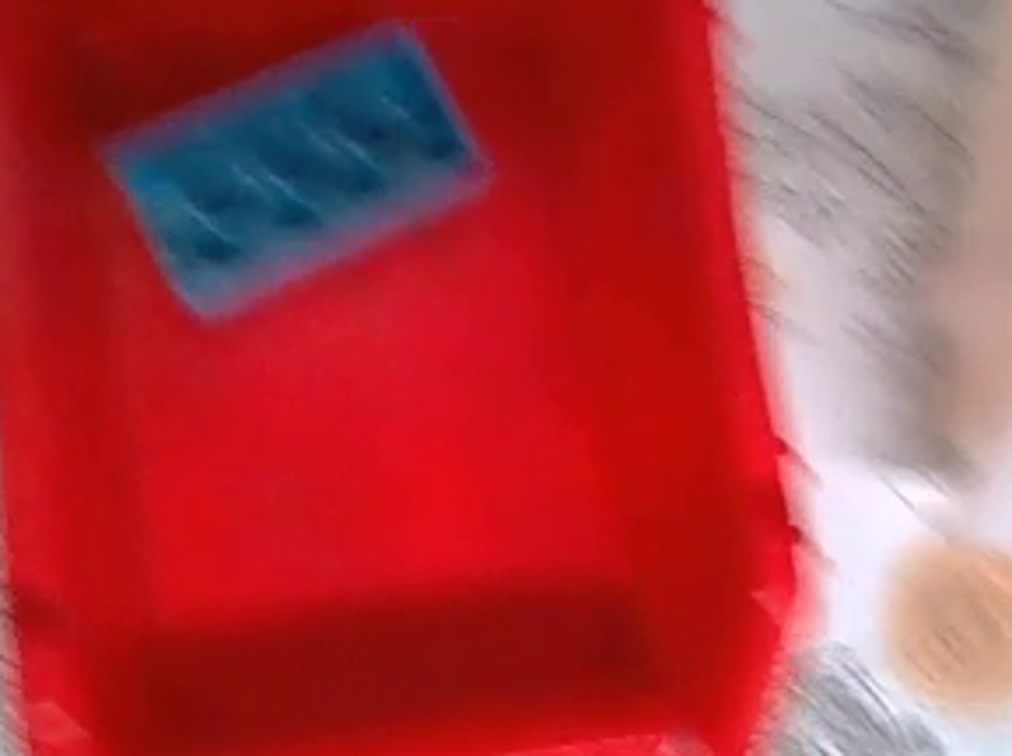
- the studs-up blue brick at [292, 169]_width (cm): 3.7
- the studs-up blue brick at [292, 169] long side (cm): 6.3
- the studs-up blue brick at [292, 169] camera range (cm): 26.0
